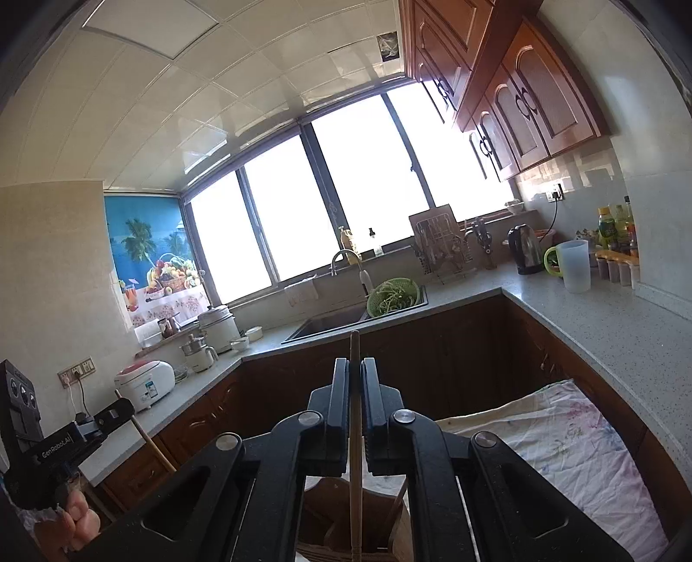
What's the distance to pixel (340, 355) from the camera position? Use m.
1.281 m.
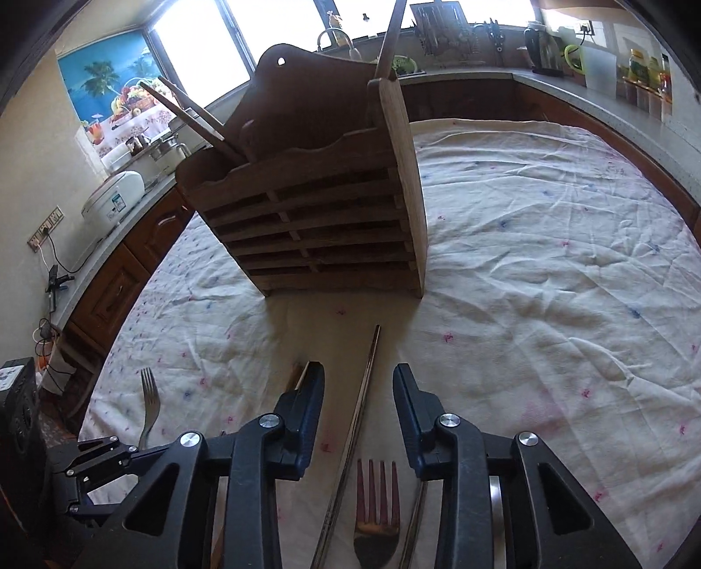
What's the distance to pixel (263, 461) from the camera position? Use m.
0.061 m.
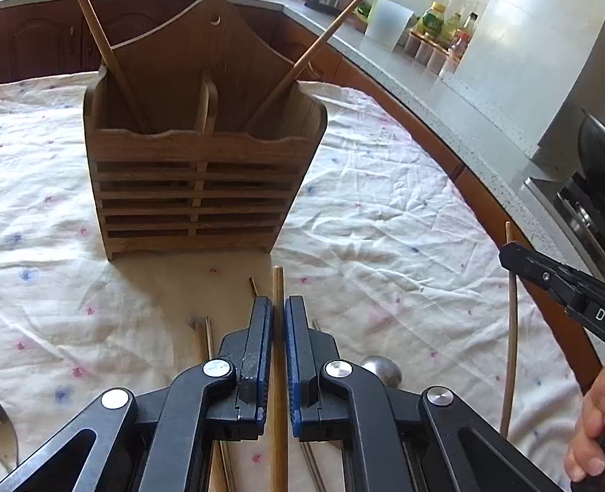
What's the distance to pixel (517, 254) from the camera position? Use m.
0.183 m.
